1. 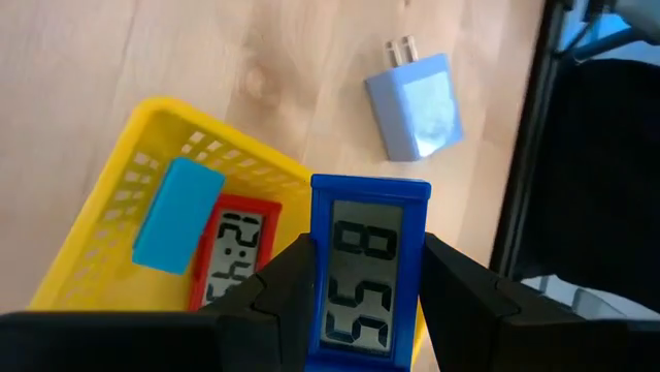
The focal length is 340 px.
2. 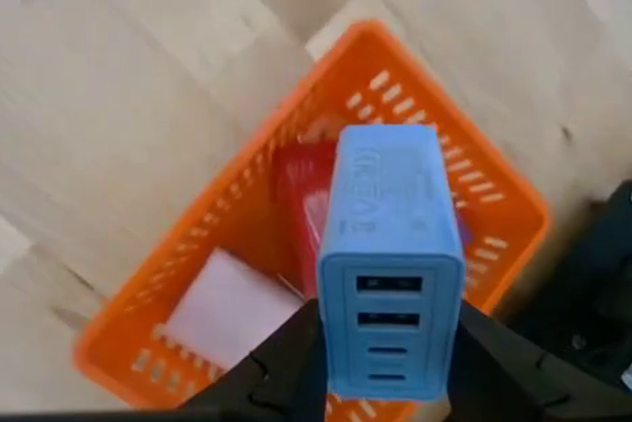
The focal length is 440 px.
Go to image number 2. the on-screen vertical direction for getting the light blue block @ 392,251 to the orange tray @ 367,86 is up
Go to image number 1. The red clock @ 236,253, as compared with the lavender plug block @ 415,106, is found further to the left in the image.
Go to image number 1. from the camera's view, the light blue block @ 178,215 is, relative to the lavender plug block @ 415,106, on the left.
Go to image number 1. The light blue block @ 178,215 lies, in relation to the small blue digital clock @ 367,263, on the left side of it in the image.
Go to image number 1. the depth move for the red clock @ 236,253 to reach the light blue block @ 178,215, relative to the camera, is closer
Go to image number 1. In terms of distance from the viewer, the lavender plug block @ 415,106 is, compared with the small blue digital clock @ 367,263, farther.
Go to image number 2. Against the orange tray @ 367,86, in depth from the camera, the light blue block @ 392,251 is closer.
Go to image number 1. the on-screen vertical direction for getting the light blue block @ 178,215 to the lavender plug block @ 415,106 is up
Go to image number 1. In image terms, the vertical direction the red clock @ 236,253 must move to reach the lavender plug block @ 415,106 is up.
